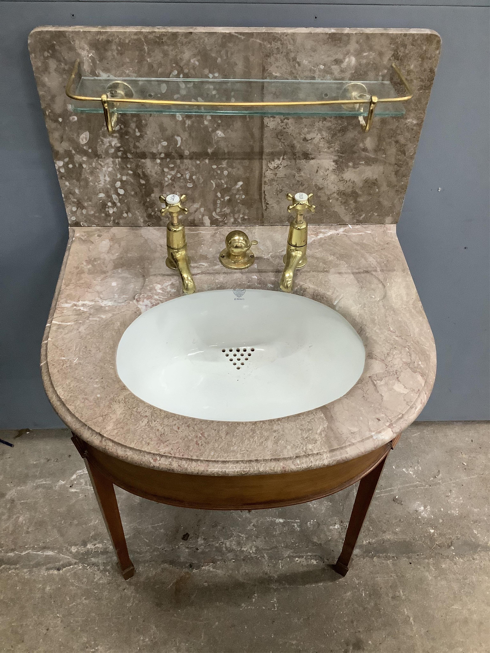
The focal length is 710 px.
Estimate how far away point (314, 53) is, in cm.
122.0
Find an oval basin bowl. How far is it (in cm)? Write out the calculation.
Location: (240, 356)
Edge pixels: (116, 358), (363, 354)
Size in pixels = √((363 - 116)² + (358 - 354)²) = 247 px
True size ≈ 46.8 cm
Depth = focal length × true size / size in pixels = 710 × 46.8 / 247 = 134.5 cm
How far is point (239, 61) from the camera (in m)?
1.22
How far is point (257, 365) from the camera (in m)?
1.39
